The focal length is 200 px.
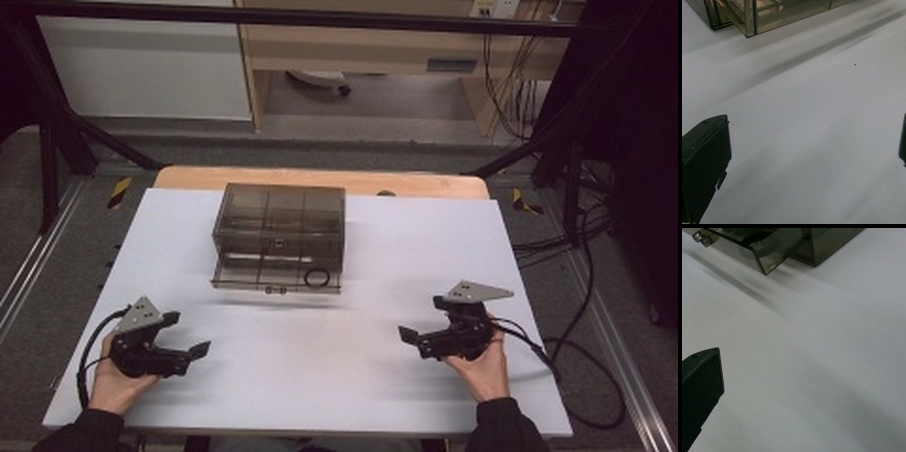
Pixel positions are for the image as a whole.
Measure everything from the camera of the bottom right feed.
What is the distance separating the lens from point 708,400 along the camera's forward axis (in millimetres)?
79

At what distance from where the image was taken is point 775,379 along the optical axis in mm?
170

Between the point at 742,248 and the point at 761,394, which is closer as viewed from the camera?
the point at 761,394

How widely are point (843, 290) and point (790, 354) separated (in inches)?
3.76

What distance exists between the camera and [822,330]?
19.2 cm

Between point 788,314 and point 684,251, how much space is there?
26.6 cm

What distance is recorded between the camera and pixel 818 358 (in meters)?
0.174

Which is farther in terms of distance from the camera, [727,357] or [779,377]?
[727,357]

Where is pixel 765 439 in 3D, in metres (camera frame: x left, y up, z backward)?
(0.020, -0.070, -0.143)

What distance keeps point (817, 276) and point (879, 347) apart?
0.121m

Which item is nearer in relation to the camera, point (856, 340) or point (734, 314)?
point (856, 340)

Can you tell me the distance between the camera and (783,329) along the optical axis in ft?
0.663

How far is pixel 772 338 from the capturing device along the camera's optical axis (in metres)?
0.198

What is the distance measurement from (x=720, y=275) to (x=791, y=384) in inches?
7.99

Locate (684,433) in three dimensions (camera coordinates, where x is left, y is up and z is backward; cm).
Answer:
(3.4, -3.0, -6.5)

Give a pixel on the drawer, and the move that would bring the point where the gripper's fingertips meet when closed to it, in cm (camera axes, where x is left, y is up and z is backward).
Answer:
(754, 249), offset (4.9, 8.8, -7.2)

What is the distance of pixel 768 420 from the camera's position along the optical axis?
15.0 centimetres

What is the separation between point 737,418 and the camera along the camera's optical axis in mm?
156
